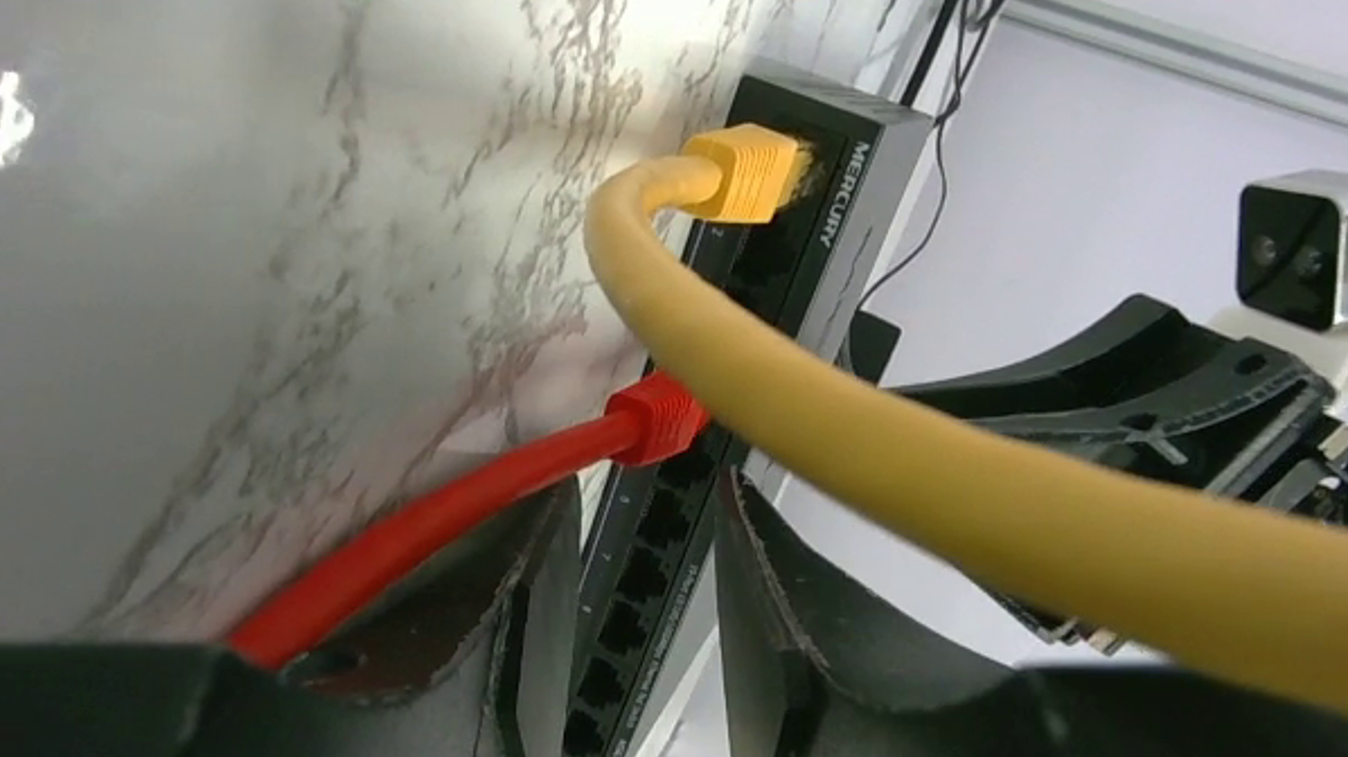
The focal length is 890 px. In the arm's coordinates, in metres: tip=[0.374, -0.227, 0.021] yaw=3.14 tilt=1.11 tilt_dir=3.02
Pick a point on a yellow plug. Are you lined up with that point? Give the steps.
Yellow plug: at (760, 161)
Going straight down, the gripper lands at: (572, 464)
Offset right in the picture: about 0.035 m
Offset up in the picture: about 0.046 m
Picture right, in the arm's axes = (cos(yaw), sin(yaw)) = (cos(3.14), sin(3.14)) = (-1.000, 0.002)
Picture up, in the arm's axes = (-sin(yaw), cos(yaw)) = (-0.002, -1.000)
Move = offset right * picture right + offset up * picture up = 0.035 * (-1.000, 0.002) + 0.046 * (-0.002, -1.000) = (-0.035, -0.046) m
Goal = tip + move = (0.374, -0.227) + (-0.035, -0.046) = (0.339, -0.273) m
Distance to move = sqrt((-0.035)^2 + (-0.046)^2) = 0.058 m
Lined up (within 0.02 m)? 0.058 >= 0.02, so no
